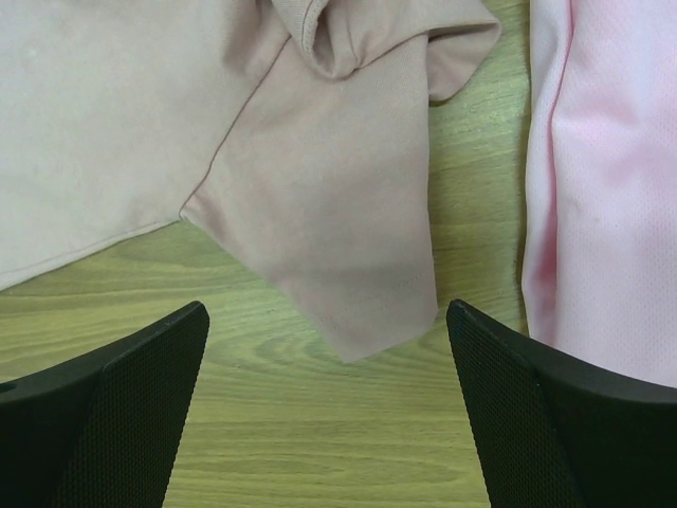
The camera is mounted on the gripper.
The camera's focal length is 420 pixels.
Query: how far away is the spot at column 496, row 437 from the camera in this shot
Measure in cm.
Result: Maybe 10.5 centimeters.
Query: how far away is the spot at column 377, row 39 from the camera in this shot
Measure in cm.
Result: Maybe 17.3 centimeters.
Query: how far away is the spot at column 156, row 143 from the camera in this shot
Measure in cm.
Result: Maybe 21.7 centimeters.
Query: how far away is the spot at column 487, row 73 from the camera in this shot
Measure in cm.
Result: Maybe 17.3 centimeters.
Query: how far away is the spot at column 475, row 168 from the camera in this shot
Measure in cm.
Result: Maybe 18.2 centimeters.
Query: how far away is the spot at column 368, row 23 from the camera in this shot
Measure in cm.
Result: Maybe 17.3 centimeters.
